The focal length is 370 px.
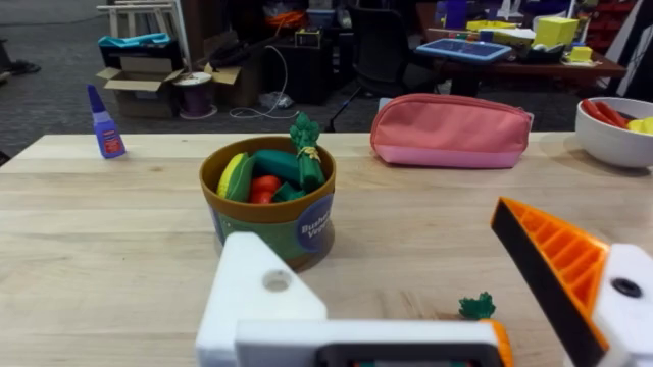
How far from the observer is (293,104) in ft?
10.50

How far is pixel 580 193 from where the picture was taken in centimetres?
50.9

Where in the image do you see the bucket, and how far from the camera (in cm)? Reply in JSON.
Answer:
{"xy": [271, 208], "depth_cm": 33.7}

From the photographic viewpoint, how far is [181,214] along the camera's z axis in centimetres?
47.2

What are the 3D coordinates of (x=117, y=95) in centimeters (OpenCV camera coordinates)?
(-164.6, -73.6, 297.3)

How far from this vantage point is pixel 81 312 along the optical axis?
13.68 inches

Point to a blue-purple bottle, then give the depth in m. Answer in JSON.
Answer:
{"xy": [104, 124], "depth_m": 0.580}

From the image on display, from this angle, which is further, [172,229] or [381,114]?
[381,114]

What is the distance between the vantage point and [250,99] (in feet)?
10.46

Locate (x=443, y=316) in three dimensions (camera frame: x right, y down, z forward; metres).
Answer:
(0.111, 0.120, 0.344)

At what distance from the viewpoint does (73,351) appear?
0.31 meters

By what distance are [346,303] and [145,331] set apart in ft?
0.60

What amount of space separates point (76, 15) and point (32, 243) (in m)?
5.87

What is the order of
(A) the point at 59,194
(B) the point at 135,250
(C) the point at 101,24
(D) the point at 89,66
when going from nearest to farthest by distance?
(B) the point at 135,250 < (A) the point at 59,194 < (D) the point at 89,66 < (C) the point at 101,24

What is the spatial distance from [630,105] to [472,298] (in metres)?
0.50

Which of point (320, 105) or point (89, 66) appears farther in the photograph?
point (89, 66)

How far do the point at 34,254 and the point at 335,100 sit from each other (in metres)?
2.96

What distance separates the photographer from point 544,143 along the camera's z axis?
0.64 m

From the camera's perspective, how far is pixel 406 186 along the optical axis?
0.53 metres
